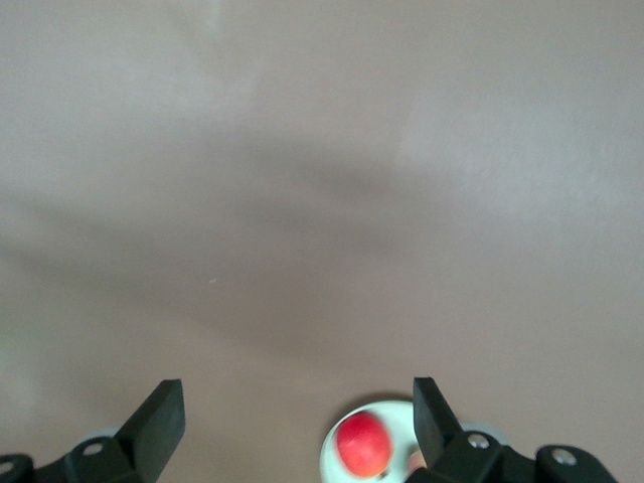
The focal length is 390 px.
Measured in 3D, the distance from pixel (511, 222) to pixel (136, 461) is 45 cm.
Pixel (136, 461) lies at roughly 11 cm from the camera.
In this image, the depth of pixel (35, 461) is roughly 77 cm.
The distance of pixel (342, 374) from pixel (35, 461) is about 69 cm.
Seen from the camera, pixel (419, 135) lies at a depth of 47 cm.
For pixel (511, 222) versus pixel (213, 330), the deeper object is pixel (213, 330).
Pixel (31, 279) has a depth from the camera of 68 cm.
